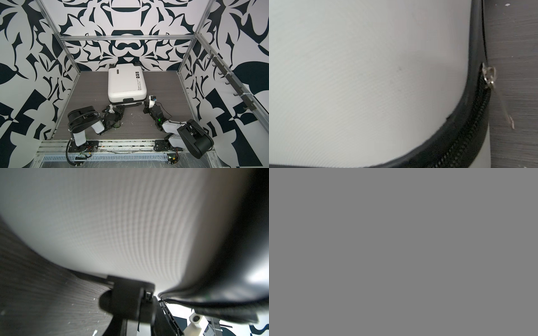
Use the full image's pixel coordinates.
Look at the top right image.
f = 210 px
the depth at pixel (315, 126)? 7.4 cm
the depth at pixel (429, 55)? 7.1 cm
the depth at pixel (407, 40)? 6.3 cm
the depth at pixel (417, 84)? 7.0 cm
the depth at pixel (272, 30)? 5.8 cm
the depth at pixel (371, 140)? 7.6 cm
